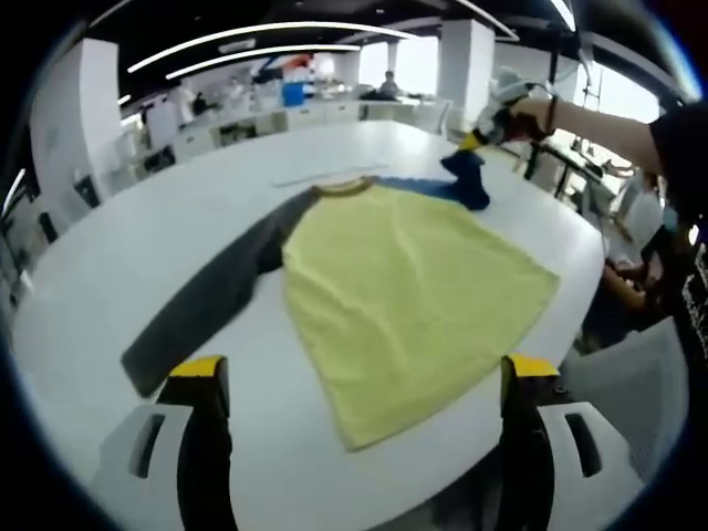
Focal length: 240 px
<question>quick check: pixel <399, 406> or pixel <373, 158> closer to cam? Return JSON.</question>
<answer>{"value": "pixel <399, 406>"}</answer>
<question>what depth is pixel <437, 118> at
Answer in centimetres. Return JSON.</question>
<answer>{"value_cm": 225.7}</answer>
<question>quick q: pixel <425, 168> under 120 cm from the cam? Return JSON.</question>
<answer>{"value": true}</answer>
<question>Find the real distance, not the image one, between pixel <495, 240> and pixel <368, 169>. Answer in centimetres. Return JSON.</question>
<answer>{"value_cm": 34.8}</answer>
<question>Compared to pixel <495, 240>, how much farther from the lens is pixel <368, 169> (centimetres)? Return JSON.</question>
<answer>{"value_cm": 20.3}</answer>
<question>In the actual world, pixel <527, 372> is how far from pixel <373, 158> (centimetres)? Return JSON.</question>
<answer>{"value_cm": 63.9}</answer>
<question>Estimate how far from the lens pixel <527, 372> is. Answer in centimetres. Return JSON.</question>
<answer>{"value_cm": 7.5}</answer>
